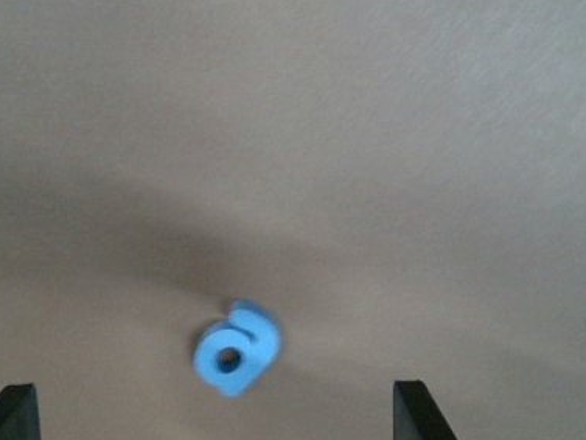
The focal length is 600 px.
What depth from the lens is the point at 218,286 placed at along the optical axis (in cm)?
22.3

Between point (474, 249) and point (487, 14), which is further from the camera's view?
point (474, 249)

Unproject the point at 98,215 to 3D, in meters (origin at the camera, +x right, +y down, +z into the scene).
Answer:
(-0.070, -0.002, 0.213)

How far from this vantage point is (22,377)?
0.23 m

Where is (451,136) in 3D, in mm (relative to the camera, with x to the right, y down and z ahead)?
(55, -29, 210)

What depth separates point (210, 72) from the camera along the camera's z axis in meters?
0.20

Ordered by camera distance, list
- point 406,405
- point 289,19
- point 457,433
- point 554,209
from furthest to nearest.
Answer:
point 457,433 > point 554,209 > point 289,19 > point 406,405

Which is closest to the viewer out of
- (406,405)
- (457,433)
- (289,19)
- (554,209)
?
(406,405)

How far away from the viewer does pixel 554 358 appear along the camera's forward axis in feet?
0.78

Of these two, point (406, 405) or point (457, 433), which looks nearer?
point (406, 405)

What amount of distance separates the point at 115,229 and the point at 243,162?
0.05 meters

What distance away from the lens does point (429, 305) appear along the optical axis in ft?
0.75

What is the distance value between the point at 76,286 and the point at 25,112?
66 millimetres

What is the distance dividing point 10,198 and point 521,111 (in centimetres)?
18.2

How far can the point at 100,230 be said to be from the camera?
0.703 ft

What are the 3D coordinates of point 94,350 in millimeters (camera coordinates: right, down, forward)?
(-76, 49, 229)

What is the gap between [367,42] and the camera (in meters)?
0.20

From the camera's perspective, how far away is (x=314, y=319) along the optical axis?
228 millimetres

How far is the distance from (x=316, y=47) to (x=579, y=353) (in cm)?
15.2

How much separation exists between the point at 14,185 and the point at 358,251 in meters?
0.12

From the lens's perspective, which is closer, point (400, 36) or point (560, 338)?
point (400, 36)

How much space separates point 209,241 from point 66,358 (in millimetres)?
73

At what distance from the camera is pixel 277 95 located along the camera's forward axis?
20.3cm
